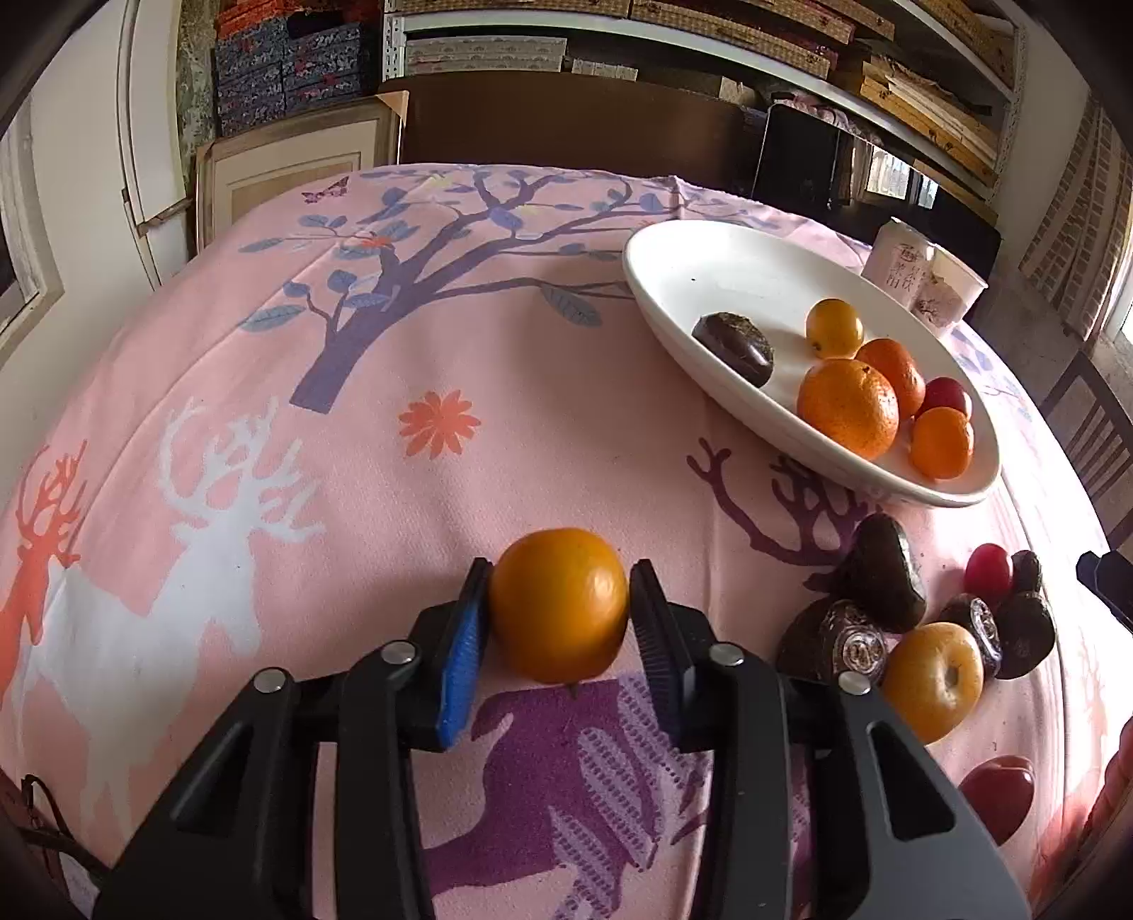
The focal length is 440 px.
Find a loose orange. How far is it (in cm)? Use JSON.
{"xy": [559, 602], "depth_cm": 9.4}
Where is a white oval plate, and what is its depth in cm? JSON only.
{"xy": [708, 262], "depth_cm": 26.6}
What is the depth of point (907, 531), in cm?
15.3
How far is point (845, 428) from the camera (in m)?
0.140
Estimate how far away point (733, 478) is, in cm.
16.1
